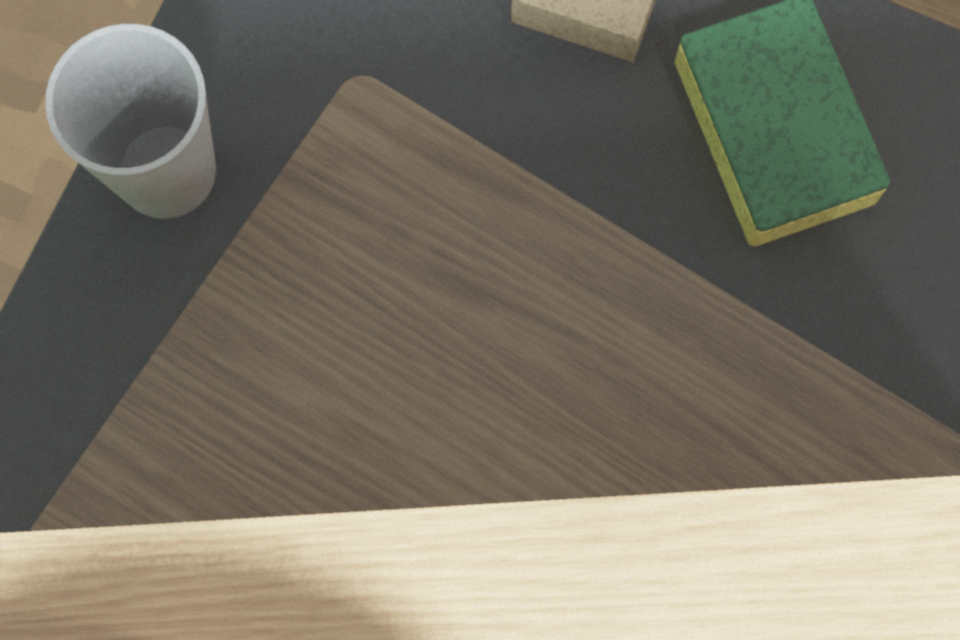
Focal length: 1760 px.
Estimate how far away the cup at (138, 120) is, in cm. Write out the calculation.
Physical size ≈ 7.0 cm
Opposite edges: (94, 175), (192, 55)
Size in the image = √((192 - 94)² + (175 - 55)²) = 155 px
Distance from the camera = focal length × physical size / size in the image = 1760 × 7.0 / 155 = 79.5 cm
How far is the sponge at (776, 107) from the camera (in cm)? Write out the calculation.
Physical size ≈ 11.0 cm
Opposite edges: (739, 16), (823, 222)
Size in the image = √((823 - 739)² + (222 - 16)²) = 222 px
Distance from the camera = focal length × physical size / size in the image = 1760 × 11.0 / 222 = 87.2 cm
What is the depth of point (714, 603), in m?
0.43
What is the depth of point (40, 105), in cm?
176.4
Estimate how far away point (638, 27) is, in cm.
87.0
